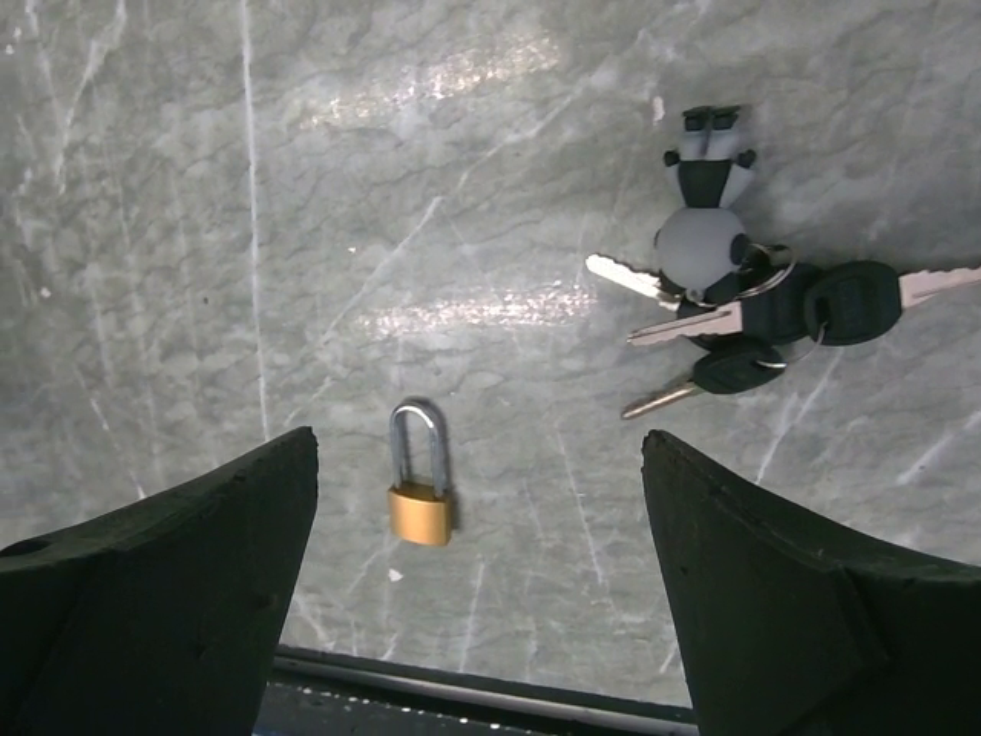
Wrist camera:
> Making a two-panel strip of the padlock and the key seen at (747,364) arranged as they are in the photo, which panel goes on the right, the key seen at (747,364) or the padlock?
the key
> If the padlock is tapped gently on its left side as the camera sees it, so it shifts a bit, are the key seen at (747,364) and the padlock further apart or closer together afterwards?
closer together
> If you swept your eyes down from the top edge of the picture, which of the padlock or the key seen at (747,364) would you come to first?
the key
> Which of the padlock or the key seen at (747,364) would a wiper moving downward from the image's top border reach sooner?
the key
